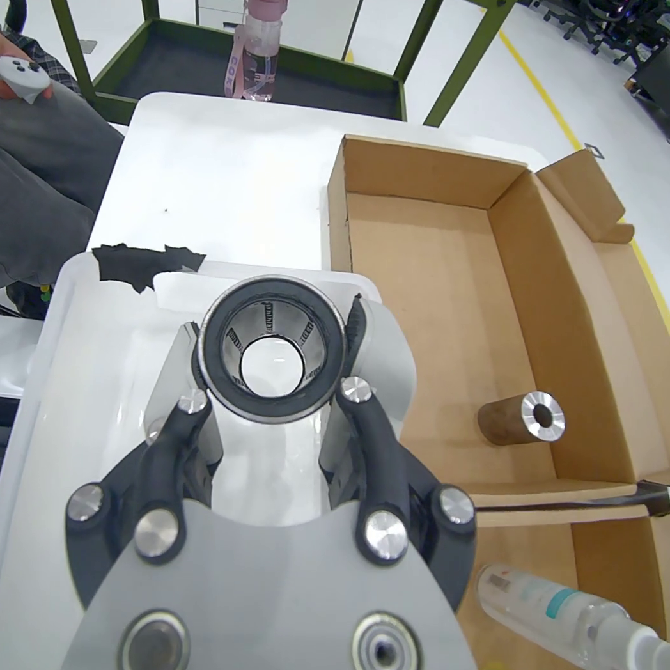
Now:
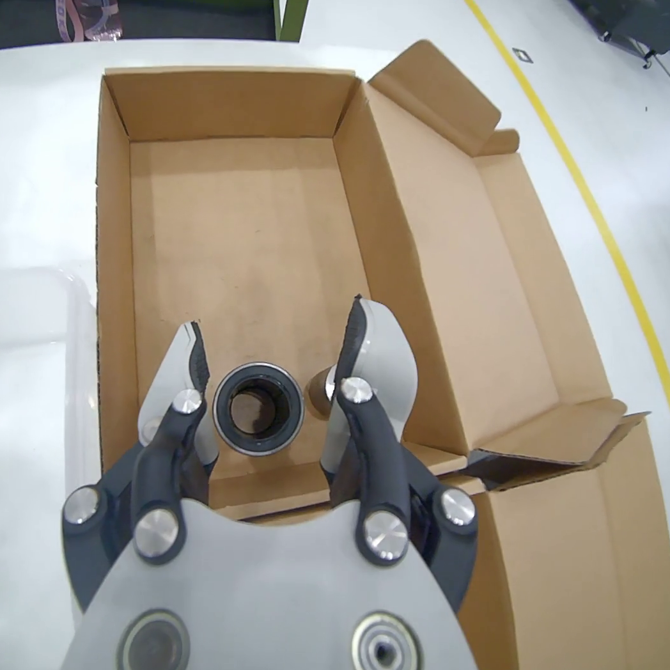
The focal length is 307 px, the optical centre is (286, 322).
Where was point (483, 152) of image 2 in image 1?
[602, 239]
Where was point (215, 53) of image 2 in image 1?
[391, 130]
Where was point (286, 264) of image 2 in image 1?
[455, 307]
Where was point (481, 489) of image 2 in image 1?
[643, 514]
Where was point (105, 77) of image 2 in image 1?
[344, 140]
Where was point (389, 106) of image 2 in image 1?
[547, 193]
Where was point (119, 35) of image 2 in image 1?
[269, 98]
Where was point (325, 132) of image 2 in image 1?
[483, 205]
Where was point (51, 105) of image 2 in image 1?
[267, 150]
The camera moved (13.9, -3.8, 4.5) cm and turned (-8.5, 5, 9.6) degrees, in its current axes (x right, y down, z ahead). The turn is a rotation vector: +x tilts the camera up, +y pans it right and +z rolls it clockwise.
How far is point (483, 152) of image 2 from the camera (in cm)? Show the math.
Match in image 1: (602, 239)
Lens distortion: too large to triangulate
Depth ≈ 36.5 cm
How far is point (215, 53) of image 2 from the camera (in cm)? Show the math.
Match in image 1: (391, 130)
Lens distortion: too large to triangulate
Depth ≈ 33.2 cm
